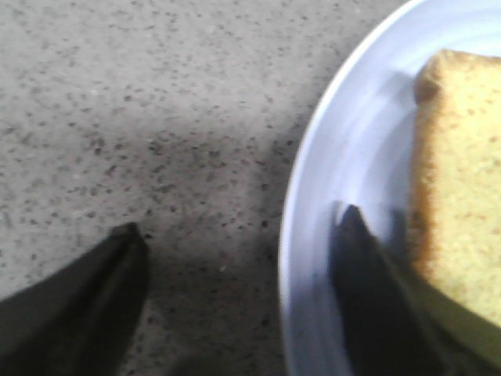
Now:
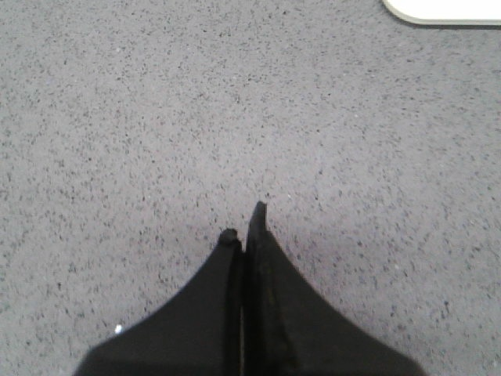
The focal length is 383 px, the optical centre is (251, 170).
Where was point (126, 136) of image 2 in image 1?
out of view
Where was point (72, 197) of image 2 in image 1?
out of view
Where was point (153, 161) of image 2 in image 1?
out of view
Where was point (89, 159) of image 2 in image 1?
out of view
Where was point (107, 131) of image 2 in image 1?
out of view
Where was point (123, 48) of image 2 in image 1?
out of view
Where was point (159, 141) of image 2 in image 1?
out of view
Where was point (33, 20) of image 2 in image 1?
out of view
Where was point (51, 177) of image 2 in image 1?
out of view
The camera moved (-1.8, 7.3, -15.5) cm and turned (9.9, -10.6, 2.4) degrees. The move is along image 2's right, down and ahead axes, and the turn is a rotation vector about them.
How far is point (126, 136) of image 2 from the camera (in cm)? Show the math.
Same point in image 1: out of view, so can't triangulate
Depth by eye ≈ 28.7 cm
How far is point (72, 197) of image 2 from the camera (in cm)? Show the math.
Same point in image 1: out of view, so can't triangulate
Depth by eye ≈ 27.0 cm
